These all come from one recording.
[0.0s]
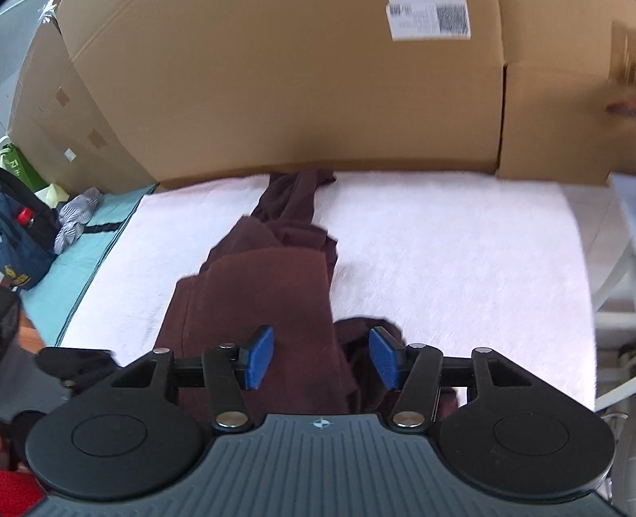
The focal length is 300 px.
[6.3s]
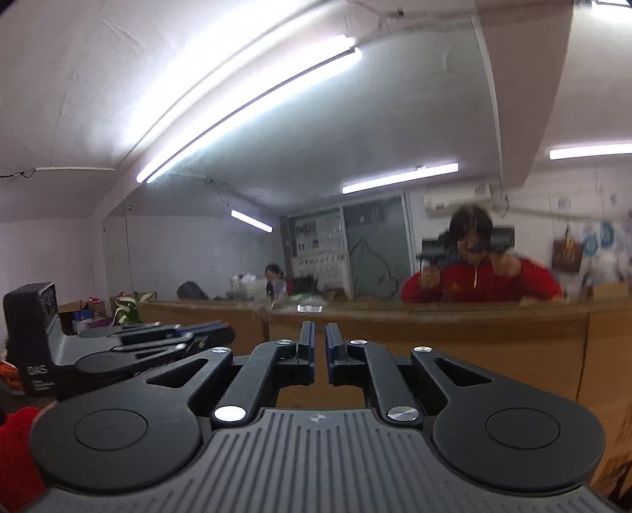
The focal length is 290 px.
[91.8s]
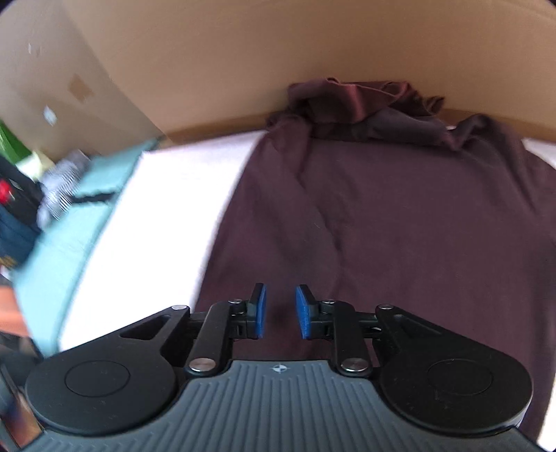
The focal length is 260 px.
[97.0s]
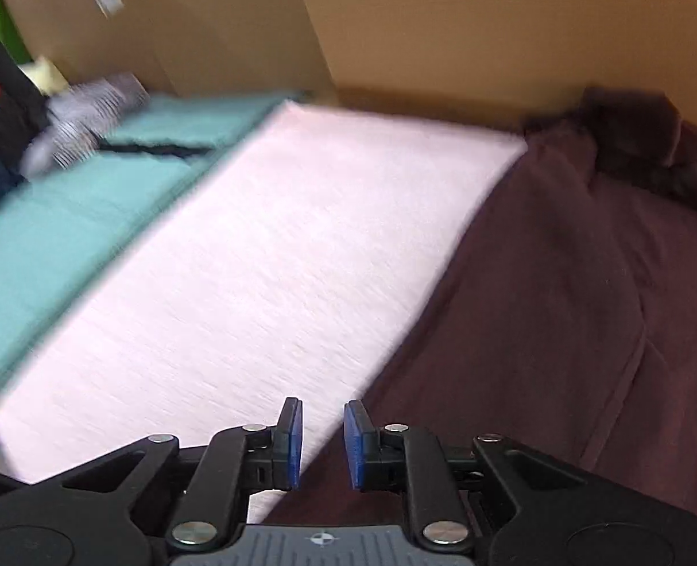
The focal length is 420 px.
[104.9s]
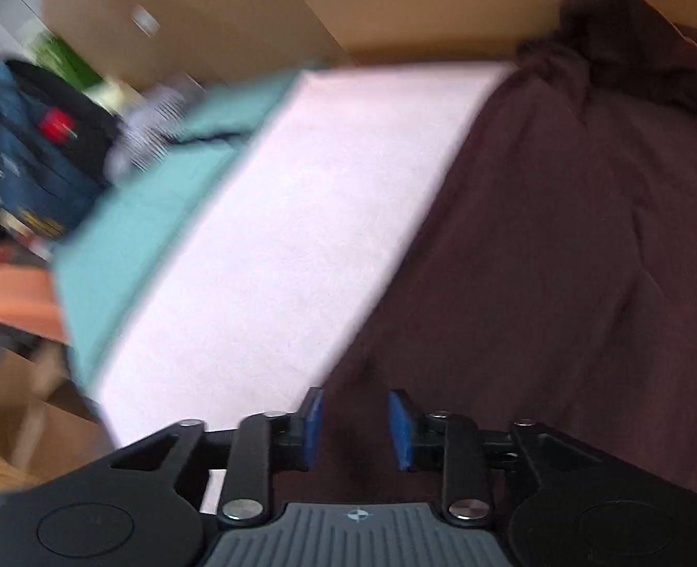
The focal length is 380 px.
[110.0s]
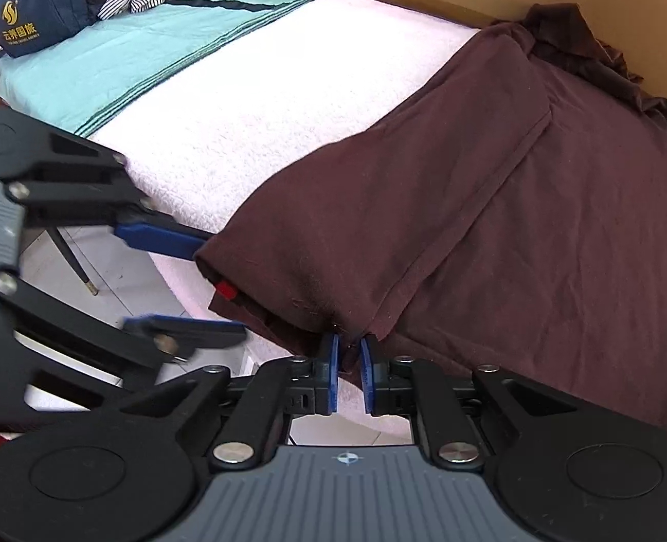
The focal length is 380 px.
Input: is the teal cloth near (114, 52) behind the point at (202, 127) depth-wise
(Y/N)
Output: Y
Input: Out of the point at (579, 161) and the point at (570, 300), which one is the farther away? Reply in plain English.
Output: Between the point at (579, 161) and the point at (570, 300), the object deeper in the scene is the point at (579, 161).
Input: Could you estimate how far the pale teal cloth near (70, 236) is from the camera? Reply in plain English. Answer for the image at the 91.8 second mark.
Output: The distance between the lens and the pale teal cloth near (70, 236) is 0.465m.
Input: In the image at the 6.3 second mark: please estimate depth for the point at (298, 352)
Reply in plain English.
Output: Judging by eye, the point at (298, 352) is 0.098m from the camera.
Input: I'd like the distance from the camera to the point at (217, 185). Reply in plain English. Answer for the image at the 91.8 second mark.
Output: The point at (217, 185) has a depth from the camera of 0.349m.
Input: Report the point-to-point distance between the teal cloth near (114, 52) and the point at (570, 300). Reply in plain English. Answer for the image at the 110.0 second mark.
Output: From the teal cloth near (114, 52) to the point at (570, 300) it is 0.590m.
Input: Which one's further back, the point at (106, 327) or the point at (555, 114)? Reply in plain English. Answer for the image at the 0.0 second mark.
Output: Of the point at (106, 327) and the point at (555, 114), the camera is farther from the point at (106, 327).
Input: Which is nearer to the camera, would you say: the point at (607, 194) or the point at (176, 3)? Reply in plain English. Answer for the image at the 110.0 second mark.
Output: Of the point at (607, 194) and the point at (176, 3), the camera is closer to the point at (607, 194).
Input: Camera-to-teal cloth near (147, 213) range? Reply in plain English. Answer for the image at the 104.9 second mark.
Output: The distance between the lens and the teal cloth near (147, 213) is 0.417m.
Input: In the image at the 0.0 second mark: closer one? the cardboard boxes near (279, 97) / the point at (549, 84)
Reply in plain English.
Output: Depth-wise, of the cardboard boxes near (279, 97) and the point at (549, 84), the nearer is the point at (549, 84).
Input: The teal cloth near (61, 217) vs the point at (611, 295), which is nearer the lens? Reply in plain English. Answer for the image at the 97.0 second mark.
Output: Of the teal cloth near (61, 217) and the point at (611, 295), the shallower in depth is the point at (611, 295).
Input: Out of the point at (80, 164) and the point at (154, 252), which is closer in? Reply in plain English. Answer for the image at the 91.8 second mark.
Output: Depth-wise, of the point at (80, 164) and the point at (154, 252), the nearer is the point at (154, 252).
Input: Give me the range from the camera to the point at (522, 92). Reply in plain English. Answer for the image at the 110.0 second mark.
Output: Seen from the camera, the point at (522, 92) lies at a depth of 0.306m.
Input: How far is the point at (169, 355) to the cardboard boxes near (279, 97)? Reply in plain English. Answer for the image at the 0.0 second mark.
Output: Measured point to point, the point at (169, 355) and the cardboard boxes near (279, 97) are 0.342m apart.
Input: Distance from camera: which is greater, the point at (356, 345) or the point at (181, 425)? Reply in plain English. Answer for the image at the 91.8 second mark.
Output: Of the pair the point at (356, 345) and the point at (181, 425), the one farther out is the point at (356, 345).
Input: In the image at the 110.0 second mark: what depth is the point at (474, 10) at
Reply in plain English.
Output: From where the picture was taken, the point at (474, 10) is about 0.371m away.
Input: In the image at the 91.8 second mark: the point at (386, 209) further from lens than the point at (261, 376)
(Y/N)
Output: Y
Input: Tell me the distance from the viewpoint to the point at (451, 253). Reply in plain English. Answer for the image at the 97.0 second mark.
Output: Measured from the camera, the point at (451, 253) is 0.242m away.
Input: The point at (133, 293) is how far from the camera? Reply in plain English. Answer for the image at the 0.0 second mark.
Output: The point at (133, 293) sits 0.385m from the camera.
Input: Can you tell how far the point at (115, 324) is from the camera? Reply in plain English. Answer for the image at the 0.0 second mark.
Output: The point at (115, 324) appears at a camera distance of 0.356m.
